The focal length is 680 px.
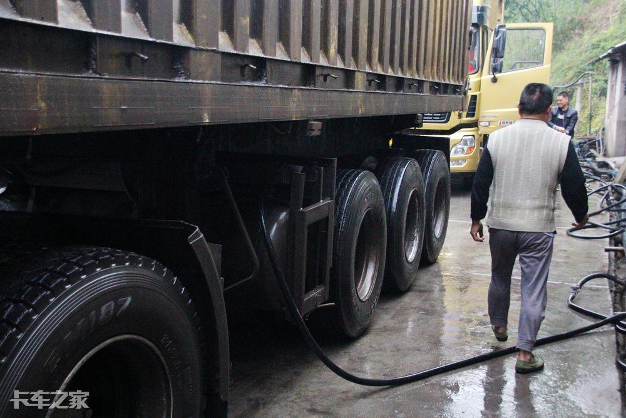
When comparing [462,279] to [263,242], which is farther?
[462,279]

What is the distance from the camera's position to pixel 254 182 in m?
3.70

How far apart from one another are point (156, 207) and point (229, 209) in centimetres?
59

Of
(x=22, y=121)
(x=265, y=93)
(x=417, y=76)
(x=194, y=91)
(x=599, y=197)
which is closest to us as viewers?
(x=22, y=121)

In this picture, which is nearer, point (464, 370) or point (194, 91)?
point (194, 91)

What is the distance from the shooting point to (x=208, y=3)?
97.4 inches

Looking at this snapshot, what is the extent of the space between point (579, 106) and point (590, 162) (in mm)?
10057

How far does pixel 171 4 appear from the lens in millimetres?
2260

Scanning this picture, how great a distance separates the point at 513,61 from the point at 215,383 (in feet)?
35.6

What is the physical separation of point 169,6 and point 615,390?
324 cm

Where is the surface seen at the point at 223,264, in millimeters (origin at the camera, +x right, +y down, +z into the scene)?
(-468, 292, 3584)

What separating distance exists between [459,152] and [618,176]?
2.56 meters

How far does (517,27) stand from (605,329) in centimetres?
774

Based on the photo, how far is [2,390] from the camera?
1694 mm

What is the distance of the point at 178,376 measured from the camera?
2.37 m

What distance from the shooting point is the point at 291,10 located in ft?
10.2

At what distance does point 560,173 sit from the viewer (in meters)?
4.09

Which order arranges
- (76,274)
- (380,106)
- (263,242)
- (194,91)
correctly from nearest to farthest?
(76,274)
(194,91)
(263,242)
(380,106)

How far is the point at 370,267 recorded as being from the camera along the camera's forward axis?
492 centimetres

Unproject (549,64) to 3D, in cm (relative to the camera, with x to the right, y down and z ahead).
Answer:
(402, -246, 1162)

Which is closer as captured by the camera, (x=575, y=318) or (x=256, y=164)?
(x=256, y=164)

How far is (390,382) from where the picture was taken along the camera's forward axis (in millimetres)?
3820

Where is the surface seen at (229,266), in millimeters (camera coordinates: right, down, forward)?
(-439, 299, 3588)
